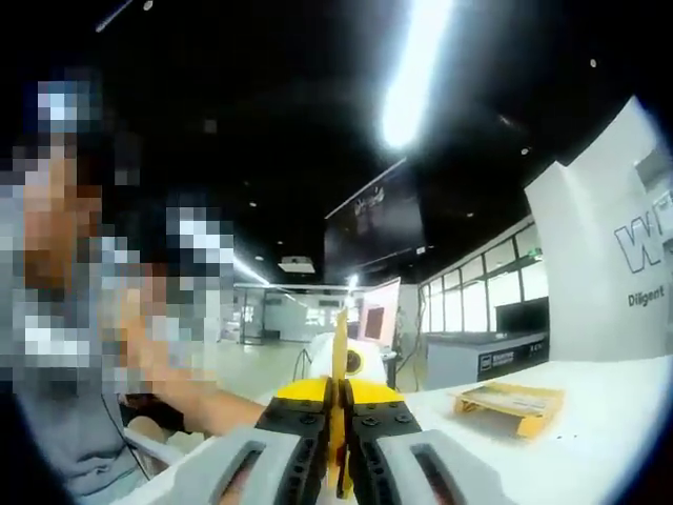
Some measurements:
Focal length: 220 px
Depth comparison of pixel x=467, y=205 and pixel x=478, y=317: the farther is pixel x=478, y=317.
Between pixel x=424, y=420 and pixel x=345, y=122, the one more in the foreground is pixel x=424, y=420.
Pixel x=478, y=317 and pixel x=467, y=205 are two hundred forty-nine centimetres apart.
A straight line from pixel x=345, y=122 to pixel x=464, y=326 would be four hundred seventy-six centimetres long.
The segment joining pixel x=366, y=153 and pixel x=454, y=190 has a length of one hundred thirty-four centimetres.
The estimated depth of pixel x=454, y=190 from the camera is two hundred fifty-four centimetres.
